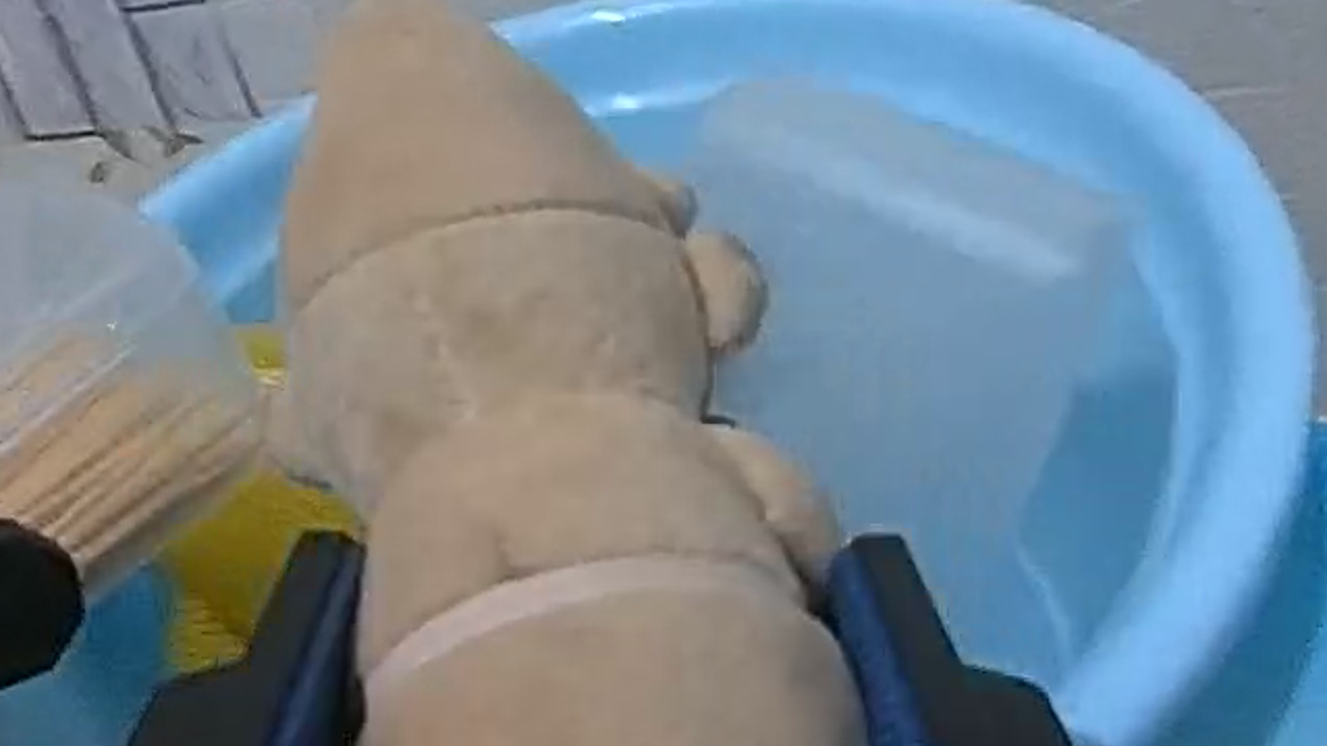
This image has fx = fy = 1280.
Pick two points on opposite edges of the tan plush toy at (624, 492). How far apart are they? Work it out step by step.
Real span ≈ 4.0 cm
Edge pixels: (369, 542), (787, 461)
Span in the image = sqrt((787 - 369)^2 + (542 - 461)^2) = 426 px
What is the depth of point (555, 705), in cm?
9.1
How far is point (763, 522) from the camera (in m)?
0.112
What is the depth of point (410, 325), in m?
0.126
